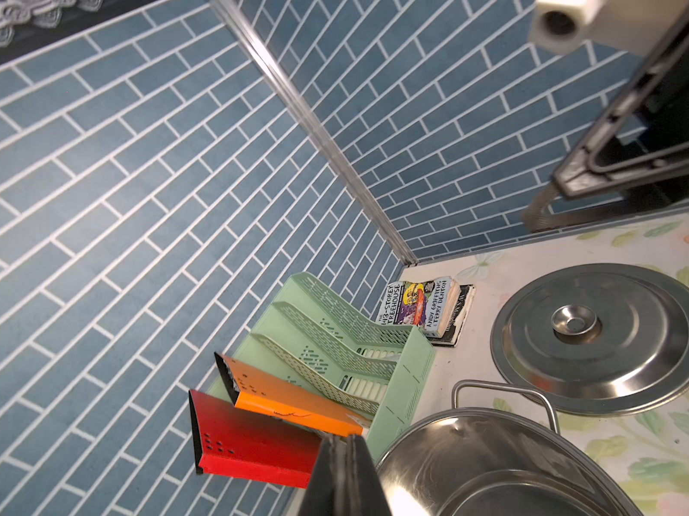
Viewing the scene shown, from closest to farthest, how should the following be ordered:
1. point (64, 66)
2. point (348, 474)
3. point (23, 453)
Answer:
point (348, 474), point (23, 453), point (64, 66)

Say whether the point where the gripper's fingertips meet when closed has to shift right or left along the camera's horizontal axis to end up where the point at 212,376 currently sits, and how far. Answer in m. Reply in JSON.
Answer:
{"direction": "left", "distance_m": 0.265}

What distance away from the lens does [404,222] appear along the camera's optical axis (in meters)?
0.879

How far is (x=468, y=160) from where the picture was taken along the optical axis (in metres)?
0.665

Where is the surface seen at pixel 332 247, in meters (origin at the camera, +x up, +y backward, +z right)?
(0.021, -0.795, -0.034)

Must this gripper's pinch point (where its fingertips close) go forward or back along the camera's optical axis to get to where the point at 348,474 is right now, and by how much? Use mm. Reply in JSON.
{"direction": "back", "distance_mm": 18}

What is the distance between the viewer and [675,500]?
28.6cm

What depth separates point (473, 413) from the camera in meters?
0.298

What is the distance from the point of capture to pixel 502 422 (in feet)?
0.923

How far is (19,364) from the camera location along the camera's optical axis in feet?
1.356

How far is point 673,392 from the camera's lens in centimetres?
34.2

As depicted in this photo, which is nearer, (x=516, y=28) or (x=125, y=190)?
(x=516, y=28)

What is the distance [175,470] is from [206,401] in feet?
0.446

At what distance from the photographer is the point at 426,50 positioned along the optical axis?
569 millimetres

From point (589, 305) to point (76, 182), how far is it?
0.856 metres

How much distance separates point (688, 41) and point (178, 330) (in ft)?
2.162

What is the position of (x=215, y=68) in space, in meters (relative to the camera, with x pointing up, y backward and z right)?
(0.390, -0.666, -0.285)

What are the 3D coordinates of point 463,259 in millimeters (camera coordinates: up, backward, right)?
(-9, -764, 314)

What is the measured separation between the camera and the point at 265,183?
69.9 cm

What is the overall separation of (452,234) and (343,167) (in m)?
0.357

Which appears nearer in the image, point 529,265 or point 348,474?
point 348,474

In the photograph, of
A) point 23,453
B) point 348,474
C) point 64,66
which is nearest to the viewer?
point 348,474

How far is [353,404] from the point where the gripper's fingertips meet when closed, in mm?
576

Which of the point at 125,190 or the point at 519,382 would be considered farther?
the point at 125,190

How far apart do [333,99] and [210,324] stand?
0.565 meters

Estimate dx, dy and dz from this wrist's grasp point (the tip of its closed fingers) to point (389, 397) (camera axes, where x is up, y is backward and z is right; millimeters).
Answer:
(-181, -419, 82)

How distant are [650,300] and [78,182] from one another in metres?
0.907
